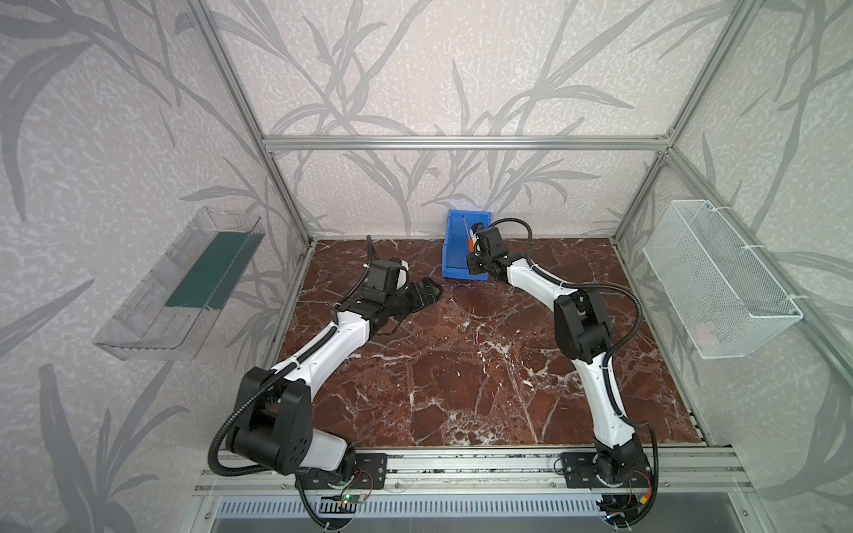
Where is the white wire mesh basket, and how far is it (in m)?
(738, 314), 0.623 m
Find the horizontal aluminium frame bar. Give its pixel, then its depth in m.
(269, 143), 0.955 m
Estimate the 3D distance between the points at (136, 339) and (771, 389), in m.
1.27
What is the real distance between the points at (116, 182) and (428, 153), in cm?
71.1
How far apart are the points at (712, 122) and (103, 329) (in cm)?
136.8
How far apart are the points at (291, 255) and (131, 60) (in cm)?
68.4
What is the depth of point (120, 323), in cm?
56.4
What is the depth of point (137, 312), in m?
0.60
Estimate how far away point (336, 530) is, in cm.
68.8
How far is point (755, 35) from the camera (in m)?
0.73
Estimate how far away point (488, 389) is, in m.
0.88
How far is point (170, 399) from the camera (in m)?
0.68
